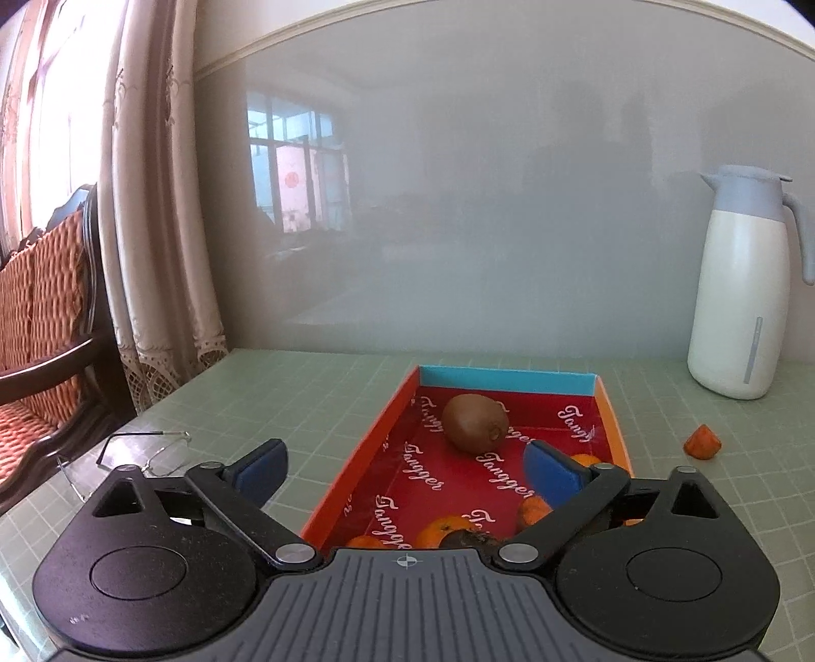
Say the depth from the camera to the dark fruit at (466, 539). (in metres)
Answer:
About 0.158m
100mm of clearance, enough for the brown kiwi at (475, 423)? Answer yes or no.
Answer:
Yes
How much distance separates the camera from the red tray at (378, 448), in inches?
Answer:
About 10.1in
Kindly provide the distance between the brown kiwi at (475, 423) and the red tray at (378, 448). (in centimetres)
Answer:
About 8.0cm
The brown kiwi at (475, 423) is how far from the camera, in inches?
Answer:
About 11.4in
